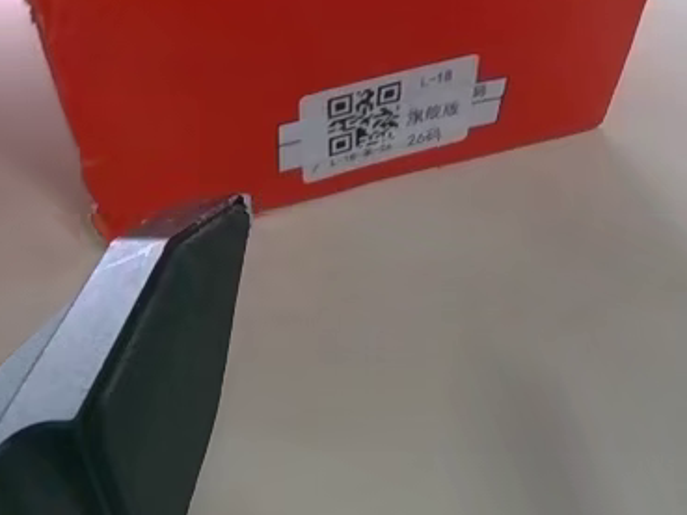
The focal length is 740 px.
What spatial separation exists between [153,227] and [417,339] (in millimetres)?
65

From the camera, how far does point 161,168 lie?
145 mm

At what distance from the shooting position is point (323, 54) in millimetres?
139

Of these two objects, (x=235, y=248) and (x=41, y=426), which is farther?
(x=235, y=248)

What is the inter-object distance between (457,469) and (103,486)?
70 millimetres

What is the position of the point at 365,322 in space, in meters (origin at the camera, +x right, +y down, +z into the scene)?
(0.005, 0.012, 0.144)

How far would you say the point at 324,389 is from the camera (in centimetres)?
13.3

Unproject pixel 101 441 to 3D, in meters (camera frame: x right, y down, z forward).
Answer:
(-0.020, 0.015, 0.065)

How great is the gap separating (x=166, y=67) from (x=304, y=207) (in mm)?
49

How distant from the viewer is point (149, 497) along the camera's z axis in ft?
0.24

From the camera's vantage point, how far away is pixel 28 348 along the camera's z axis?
2.75 inches

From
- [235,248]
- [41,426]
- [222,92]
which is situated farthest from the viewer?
[222,92]

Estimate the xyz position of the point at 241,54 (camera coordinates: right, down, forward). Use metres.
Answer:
(-0.018, -0.037, 0.132)

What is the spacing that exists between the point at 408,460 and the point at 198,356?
5.3cm

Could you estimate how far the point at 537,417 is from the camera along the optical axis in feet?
0.42

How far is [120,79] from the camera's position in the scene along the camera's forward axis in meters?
0.13

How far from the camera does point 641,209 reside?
0.540 feet

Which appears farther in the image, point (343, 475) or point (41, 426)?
point (343, 475)

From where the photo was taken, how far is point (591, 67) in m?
0.17

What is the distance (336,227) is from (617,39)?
81 millimetres

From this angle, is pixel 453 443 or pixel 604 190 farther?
pixel 604 190

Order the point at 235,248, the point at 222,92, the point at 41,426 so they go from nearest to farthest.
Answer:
the point at 41,426
the point at 235,248
the point at 222,92

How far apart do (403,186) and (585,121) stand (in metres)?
0.05
